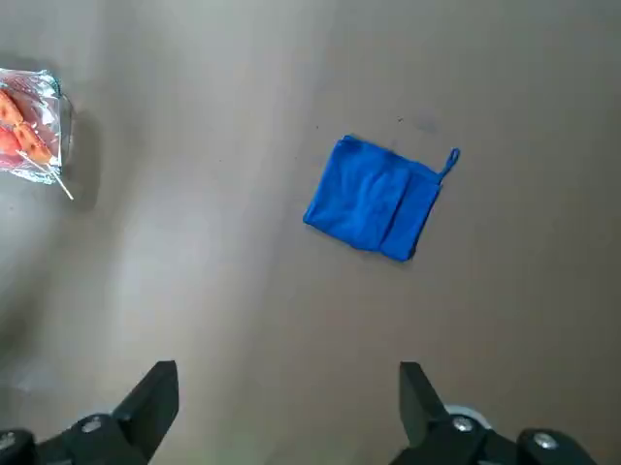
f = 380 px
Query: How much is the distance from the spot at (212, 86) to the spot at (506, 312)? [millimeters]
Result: 573
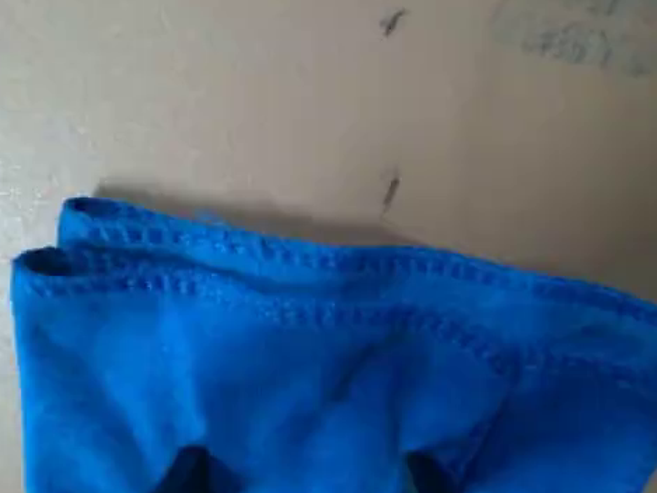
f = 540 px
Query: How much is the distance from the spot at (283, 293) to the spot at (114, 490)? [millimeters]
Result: 76
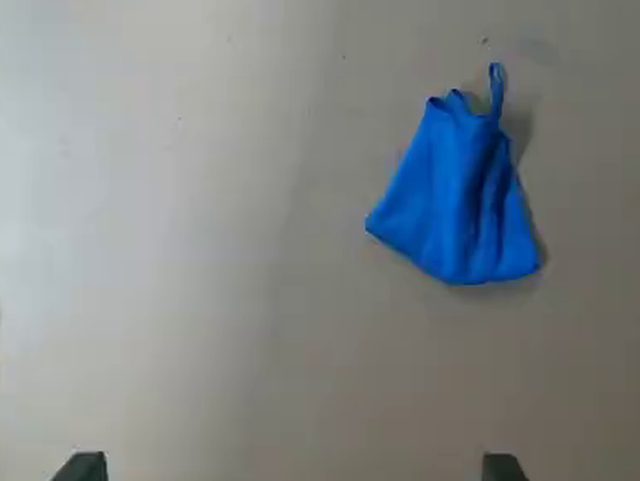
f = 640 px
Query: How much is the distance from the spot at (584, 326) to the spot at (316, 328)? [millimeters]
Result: 244
